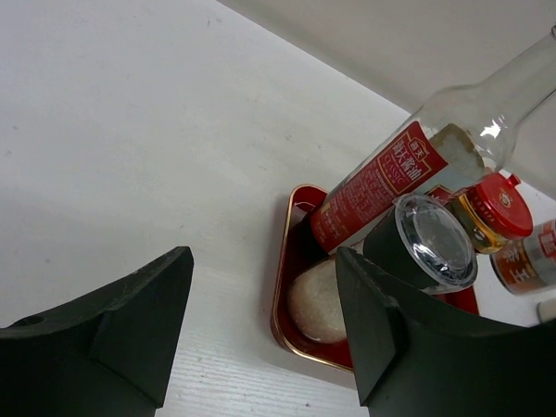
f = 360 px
depth diff the spot at pixel (250, 319) - the spot at pixel (472, 123) ... 62 millimeters.
the spot at pixel (329, 148) distance from the spot at pixel (472, 123) ... 240 millimeters.
farther of the spot at pixel (421, 42) and the spot at pixel (411, 382) ... The spot at pixel (421, 42).
the spot at pixel (321, 270) depth ... 273 millimeters.
closer one (the spot at pixel (329, 148), the spot at pixel (388, 76)) ... The spot at pixel (329, 148).
